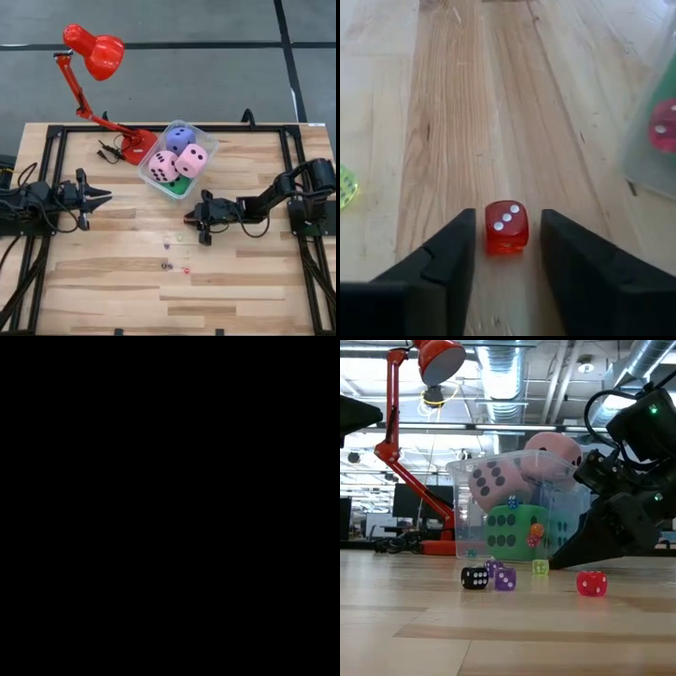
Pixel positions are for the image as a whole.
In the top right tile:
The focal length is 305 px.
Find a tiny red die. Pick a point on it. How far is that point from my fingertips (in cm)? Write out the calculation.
Where the fingertips would meet: at (510, 221), depth ~ 10.9 cm
Tiny red die: at (507, 227), depth ~ 9.9 cm
Ahead = object depth - fingertip depth = 9.9 - 10.9 = -1.0 cm
Right of the fingertips ~ -0.2 cm
Down from the fingertips ~ 0.0 cm
Distance = sqrt(ahead**2 + right**2 + down**2) = sqrt((-1.0)**2 + (-0.2)**2 + 0.0**2) = 1.0 cm
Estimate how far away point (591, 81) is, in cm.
16.1
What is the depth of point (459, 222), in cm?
9.1
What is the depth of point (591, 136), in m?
0.14
